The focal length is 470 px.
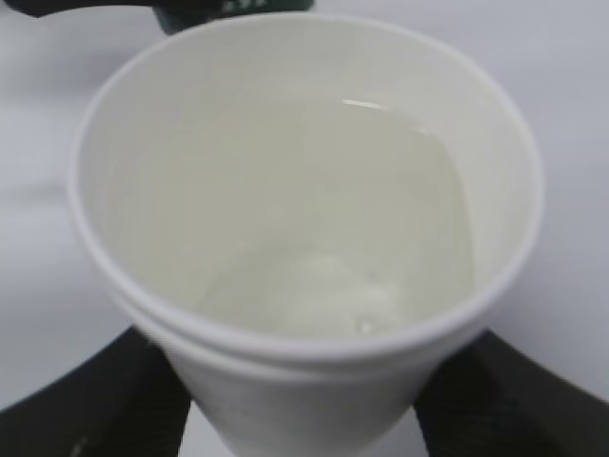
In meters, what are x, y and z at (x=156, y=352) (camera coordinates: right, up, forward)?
(-0.028, -0.026, 0.087)

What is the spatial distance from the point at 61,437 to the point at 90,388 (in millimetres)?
14

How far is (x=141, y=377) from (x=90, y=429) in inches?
0.63

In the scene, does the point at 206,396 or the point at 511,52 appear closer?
the point at 206,396

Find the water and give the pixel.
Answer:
(324, 248)

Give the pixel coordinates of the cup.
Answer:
(304, 229)

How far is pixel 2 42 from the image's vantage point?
332 mm

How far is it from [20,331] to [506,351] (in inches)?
8.00

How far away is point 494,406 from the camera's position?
0.224ft

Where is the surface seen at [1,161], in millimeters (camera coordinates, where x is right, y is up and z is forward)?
(-173, 28, 268)

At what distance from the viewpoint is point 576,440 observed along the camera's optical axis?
5.6 centimetres

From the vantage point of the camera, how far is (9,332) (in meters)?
0.205

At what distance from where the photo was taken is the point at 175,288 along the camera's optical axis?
0.119 m

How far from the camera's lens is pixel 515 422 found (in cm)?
6.2

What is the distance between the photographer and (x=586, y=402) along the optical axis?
0.067 meters

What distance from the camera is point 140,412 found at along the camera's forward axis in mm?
77

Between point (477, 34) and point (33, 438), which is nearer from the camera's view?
point (33, 438)

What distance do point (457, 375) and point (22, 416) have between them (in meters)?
0.069
